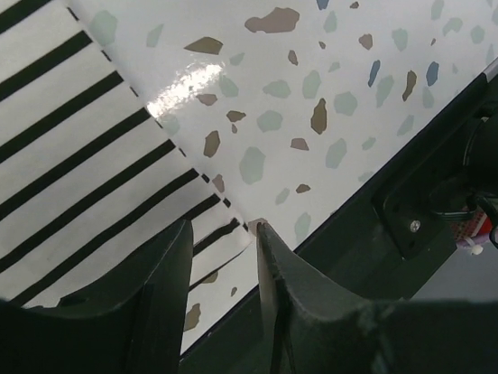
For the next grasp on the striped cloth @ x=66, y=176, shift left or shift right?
left
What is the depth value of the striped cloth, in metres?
0.154 metres
